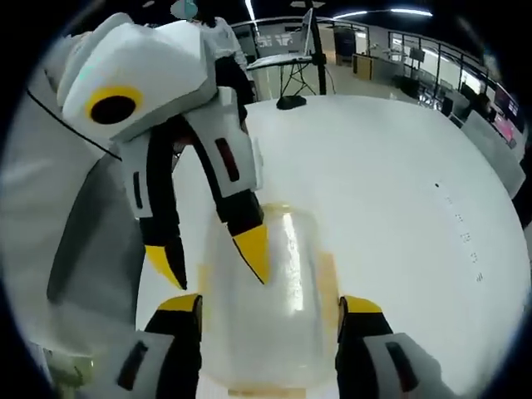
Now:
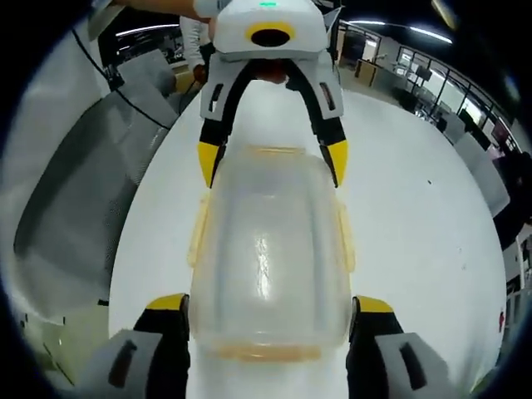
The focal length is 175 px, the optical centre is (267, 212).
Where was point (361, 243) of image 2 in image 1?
[351, 277]
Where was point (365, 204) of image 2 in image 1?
[358, 230]
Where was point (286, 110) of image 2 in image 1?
[275, 136]
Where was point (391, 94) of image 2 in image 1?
[392, 83]
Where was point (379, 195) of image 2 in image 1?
[375, 216]
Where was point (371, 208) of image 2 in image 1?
[365, 234]
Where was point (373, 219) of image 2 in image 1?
[367, 246]
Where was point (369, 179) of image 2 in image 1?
[364, 200]
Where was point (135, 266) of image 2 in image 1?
[152, 307]
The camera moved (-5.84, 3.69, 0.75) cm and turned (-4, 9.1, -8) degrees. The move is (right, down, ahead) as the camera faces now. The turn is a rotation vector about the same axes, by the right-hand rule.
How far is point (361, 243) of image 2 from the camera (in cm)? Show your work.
Same point in image 1: (351, 277)
Lens distortion: too large to triangulate
Depth ≈ 19.8 cm
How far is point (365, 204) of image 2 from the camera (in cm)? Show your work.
Same point in image 1: (358, 230)
Lens distortion: too large to triangulate
Depth ≈ 23.0 cm
